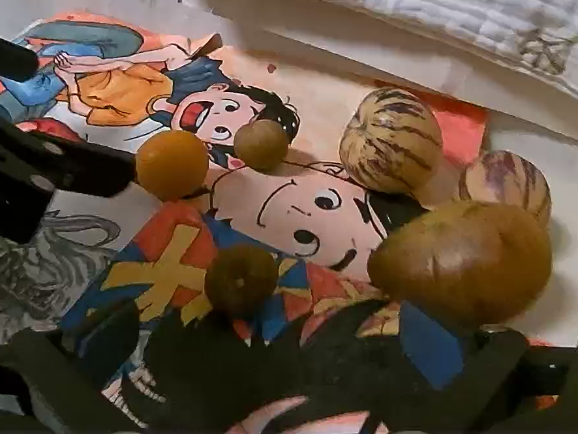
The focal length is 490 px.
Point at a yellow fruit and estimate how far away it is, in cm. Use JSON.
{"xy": [171, 162], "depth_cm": 22.0}
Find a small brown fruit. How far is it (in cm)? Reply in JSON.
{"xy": [240, 282], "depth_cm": 17.6}
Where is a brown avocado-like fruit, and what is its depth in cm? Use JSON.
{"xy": [468, 262], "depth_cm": 16.5}
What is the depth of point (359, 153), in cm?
23.4
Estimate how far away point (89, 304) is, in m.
0.179
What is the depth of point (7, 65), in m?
0.224
